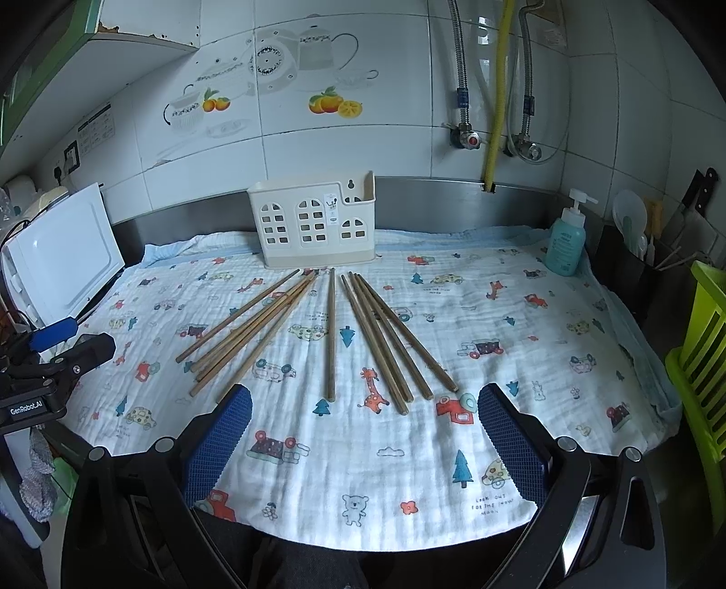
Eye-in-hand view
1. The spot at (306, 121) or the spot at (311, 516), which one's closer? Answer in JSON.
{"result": "spot at (311, 516)"}
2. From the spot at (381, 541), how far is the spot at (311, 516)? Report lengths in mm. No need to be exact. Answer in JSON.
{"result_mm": 56}
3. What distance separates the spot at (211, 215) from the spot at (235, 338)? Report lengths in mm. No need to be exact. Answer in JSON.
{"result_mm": 357}
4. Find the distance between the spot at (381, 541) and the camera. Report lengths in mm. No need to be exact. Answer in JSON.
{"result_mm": 152}
